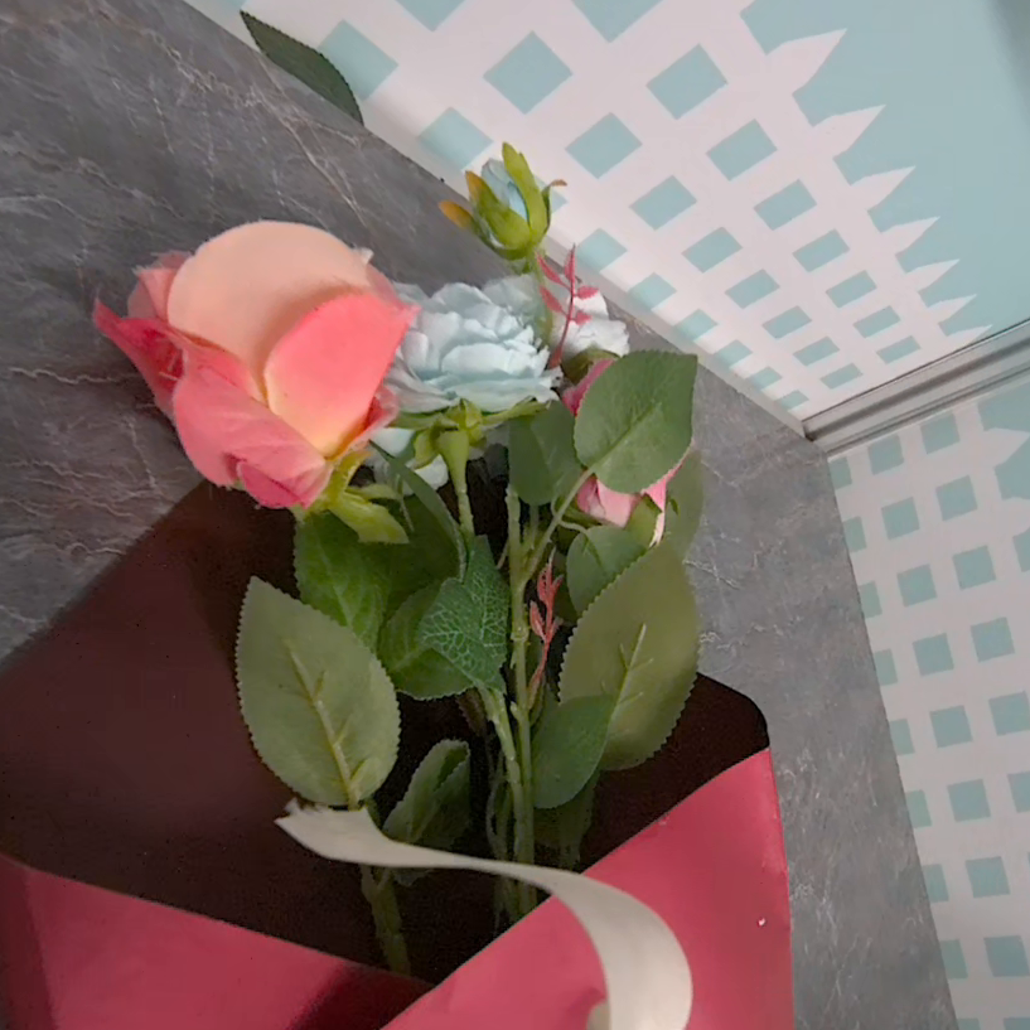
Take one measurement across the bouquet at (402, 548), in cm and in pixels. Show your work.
Physical size ≈ 13.9 cm
Edges: (243, 607), (690, 442)
Size in the image = √((690 - 243)² + (607 - 442)²) = 476 px
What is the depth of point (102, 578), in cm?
20.8
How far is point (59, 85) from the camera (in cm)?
23.1
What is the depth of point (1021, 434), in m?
0.720
